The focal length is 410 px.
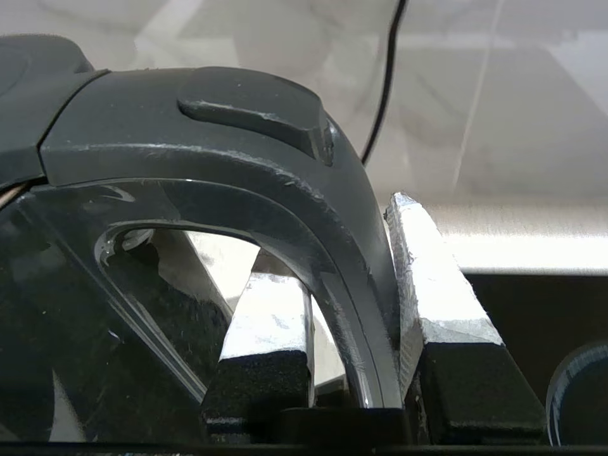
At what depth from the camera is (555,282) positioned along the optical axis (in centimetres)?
43.2

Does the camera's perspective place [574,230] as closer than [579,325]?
No

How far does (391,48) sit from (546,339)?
0.303 m

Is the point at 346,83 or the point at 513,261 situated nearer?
the point at 346,83

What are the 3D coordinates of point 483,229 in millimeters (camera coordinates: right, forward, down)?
(205, 470, 2)

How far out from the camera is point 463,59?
0.358 meters

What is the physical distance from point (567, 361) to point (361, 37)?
34.1 centimetres

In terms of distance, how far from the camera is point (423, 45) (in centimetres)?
35.4

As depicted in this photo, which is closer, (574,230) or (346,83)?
(346,83)

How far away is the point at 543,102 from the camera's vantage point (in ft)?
1.241

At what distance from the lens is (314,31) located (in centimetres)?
35.3

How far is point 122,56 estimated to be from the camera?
37.7 cm

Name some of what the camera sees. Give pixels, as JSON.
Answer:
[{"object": "electric kettle", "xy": [0, 304]}]

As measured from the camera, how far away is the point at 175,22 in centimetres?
35.6

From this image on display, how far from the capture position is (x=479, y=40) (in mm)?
347

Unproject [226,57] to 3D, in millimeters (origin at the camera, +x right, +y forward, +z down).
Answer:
(-69, 373, -152)

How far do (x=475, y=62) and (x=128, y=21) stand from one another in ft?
0.989
